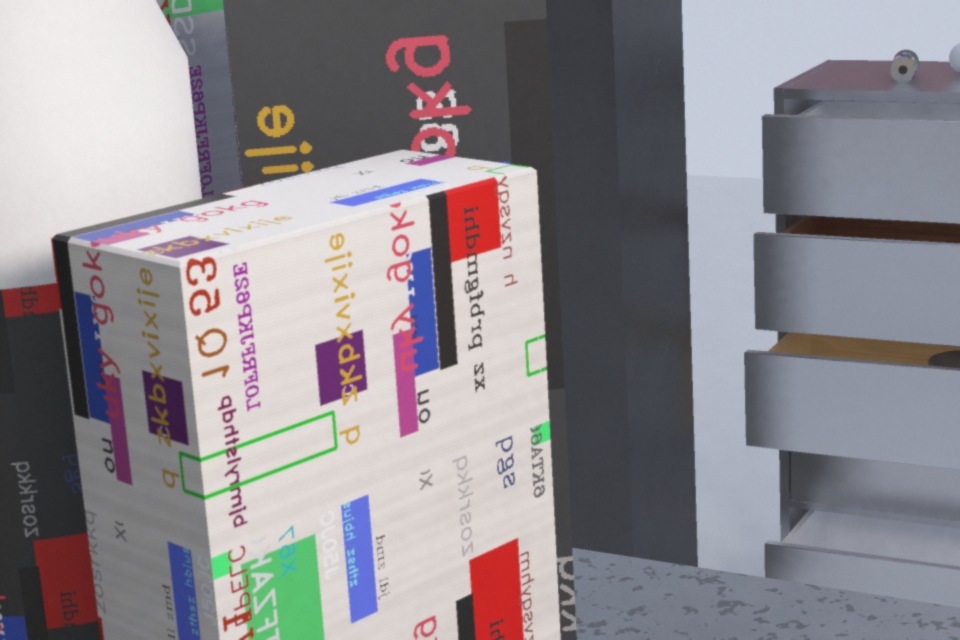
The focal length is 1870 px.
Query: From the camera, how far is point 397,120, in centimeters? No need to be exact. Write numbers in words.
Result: Forty-two centimetres.
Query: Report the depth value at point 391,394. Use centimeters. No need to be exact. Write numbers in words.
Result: Thirty-five centimetres.
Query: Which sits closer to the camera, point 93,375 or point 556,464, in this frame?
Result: Point 93,375.
